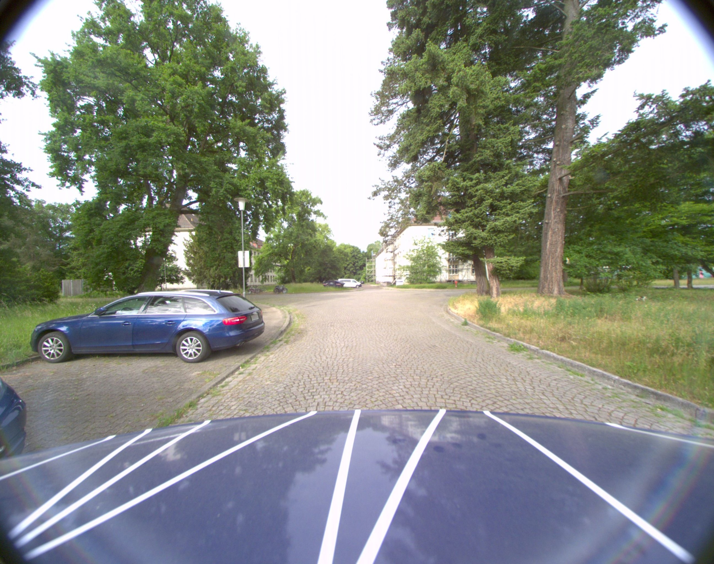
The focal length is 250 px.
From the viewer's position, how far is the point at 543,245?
1249 cm

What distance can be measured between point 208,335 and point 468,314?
30.9 ft

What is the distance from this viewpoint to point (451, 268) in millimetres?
47819

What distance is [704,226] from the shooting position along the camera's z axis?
17.9 m

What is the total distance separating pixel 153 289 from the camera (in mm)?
20216

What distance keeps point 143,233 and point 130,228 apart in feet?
3.86

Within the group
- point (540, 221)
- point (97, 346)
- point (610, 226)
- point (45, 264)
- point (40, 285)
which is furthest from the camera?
point (45, 264)

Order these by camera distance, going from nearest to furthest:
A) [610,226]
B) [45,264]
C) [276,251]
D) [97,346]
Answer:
[97,346] → [610,226] → [276,251] → [45,264]

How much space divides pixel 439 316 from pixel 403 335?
4416mm

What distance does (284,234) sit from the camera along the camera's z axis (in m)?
52.5

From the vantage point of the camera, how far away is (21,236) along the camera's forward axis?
1517 cm

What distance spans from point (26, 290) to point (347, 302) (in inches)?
869

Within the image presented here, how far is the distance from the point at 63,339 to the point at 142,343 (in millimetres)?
1607

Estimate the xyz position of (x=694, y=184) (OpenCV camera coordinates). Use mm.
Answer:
(13122, -3929, 9797)

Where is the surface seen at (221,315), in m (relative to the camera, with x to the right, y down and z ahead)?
(-2.77, 0.63, 5.07)

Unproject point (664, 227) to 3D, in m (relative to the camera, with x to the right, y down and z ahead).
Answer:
(22.09, -4.16, 18.12)

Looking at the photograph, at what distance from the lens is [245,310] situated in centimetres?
575

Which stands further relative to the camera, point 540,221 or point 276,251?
point 276,251

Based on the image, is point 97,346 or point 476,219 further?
point 476,219

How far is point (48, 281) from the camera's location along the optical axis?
1927 cm

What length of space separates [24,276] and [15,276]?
1407 mm

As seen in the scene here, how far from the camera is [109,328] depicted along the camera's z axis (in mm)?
4946

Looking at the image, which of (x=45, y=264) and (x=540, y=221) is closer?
(x=540, y=221)
